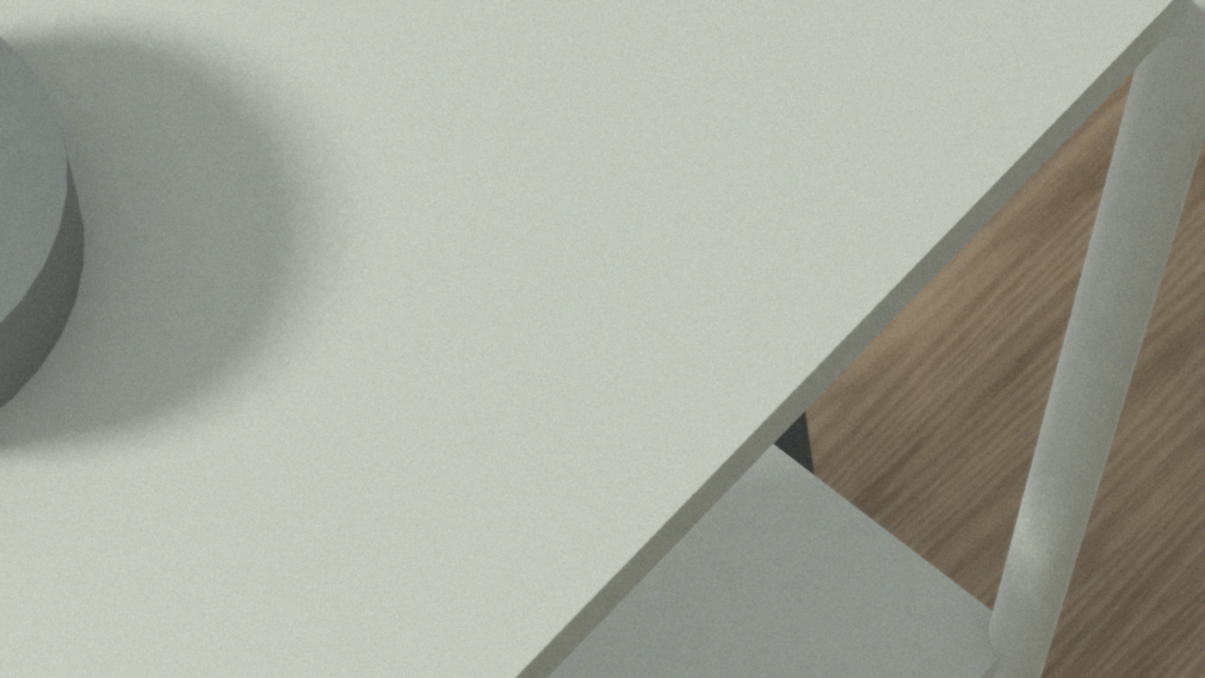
Which lies at a shorter distance from the camera: the spot at pixel (1119, 183) or the spot at pixel (1049, 169)? Return JSON.
=> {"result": "spot at pixel (1119, 183)"}
Now find how far the spot at pixel (1116, 368) is from the spot at pixel (1091, 531). I need it in metres. Return JSON.
=> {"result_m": 0.70}
Depth to the spot at pixel (639, 43), please. I need it in metres. Return JSON.
=> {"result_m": 0.50}
between the spot at pixel (164, 231) and the spot at pixel (1116, 368) which is further from camera
Return JSON.
=> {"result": "spot at pixel (1116, 368)"}
